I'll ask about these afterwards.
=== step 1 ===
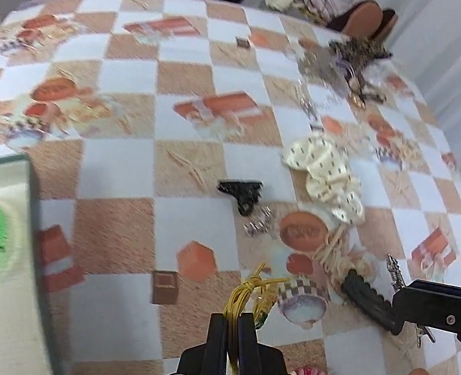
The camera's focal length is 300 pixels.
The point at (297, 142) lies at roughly 29.4 cm from the camera.
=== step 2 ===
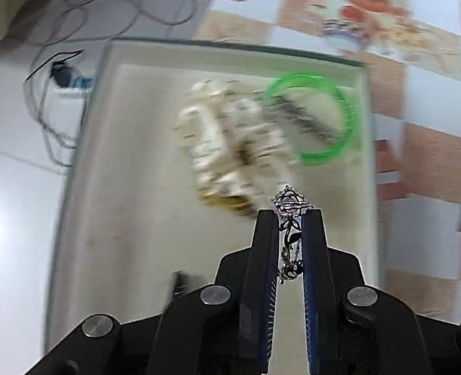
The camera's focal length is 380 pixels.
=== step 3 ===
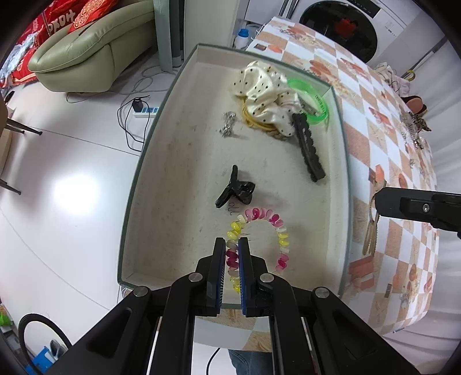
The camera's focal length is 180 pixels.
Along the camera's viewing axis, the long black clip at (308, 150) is 18.4 cm out.
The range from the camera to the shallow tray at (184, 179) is 16.5 cm.
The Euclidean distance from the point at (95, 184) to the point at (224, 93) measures 79.8 cm.
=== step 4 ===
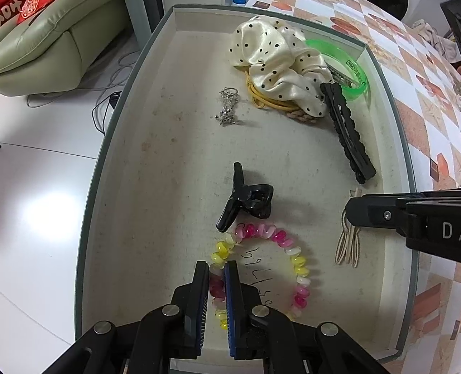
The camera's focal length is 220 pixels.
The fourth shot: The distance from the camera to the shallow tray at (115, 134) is 12.0 cm.
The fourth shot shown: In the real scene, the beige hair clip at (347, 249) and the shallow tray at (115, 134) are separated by 17.0 cm, point to point.
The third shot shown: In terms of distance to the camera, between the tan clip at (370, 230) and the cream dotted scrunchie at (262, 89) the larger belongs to the cream dotted scrunchie.
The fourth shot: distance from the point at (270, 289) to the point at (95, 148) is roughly 87.0 cm
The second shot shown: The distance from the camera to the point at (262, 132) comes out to 25.2 cm.
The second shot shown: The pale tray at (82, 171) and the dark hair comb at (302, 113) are 17.5 cm apart.
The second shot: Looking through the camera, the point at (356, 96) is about 28.9 cm away.
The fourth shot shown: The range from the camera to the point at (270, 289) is 12.3 cm.
